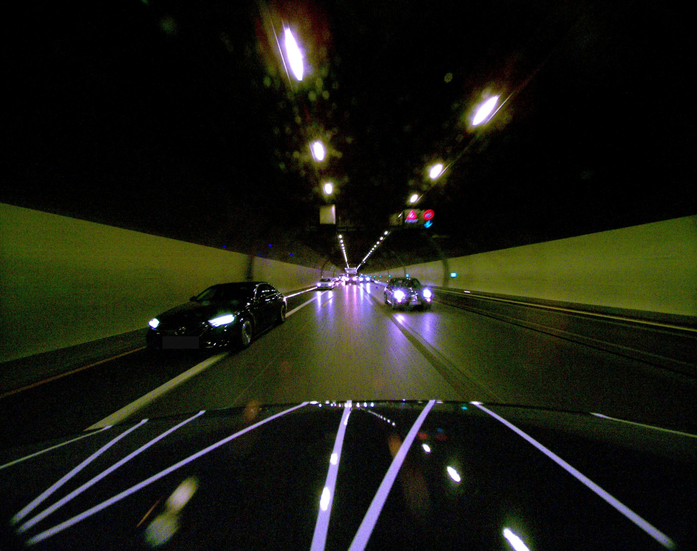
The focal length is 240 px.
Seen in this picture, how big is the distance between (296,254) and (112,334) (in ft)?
67.9

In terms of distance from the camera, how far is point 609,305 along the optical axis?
9.42 metres

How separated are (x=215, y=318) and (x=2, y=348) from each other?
3.74 m

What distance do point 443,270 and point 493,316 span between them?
65.0 feet

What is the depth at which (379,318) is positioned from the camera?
9.23 meters

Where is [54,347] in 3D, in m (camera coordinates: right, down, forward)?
(-6.38, 1.48, 5.29)

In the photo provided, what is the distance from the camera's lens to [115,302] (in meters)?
6.90

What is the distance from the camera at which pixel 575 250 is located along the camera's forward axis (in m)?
11.0

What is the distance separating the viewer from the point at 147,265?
8053 mm

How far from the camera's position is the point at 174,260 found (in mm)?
9249

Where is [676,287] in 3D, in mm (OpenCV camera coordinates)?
(10116, 291, 7575)

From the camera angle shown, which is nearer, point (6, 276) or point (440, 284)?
point (6, 276)

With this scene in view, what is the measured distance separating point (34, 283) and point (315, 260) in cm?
3565

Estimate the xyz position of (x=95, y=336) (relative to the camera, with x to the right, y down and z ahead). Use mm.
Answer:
(-6401, 1478, 6158)

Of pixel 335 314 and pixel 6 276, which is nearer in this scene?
pixel 6 276

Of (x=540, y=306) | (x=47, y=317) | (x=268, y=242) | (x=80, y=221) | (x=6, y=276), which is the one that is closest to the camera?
(x=6, y=276)

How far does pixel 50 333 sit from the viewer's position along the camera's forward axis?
5306 millimetres

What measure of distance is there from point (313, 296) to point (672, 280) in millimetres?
18237

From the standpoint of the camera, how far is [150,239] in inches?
316

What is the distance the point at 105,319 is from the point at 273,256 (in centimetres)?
1386

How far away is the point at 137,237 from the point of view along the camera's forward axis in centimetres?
749

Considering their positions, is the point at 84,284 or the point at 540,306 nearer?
the point at 84,284

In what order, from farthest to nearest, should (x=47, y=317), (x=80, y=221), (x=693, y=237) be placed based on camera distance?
(x=693, y=237) → (x=80, y=221) → (x=47, y=317)
